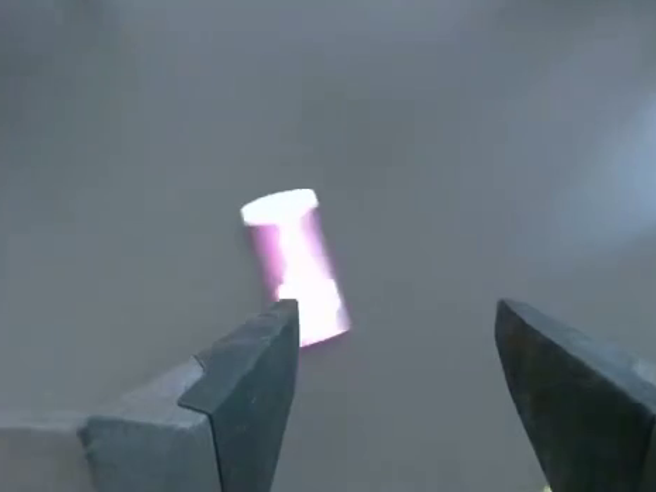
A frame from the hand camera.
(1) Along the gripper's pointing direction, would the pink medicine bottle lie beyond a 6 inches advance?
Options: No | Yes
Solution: No
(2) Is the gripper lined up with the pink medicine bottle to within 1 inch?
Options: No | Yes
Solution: No
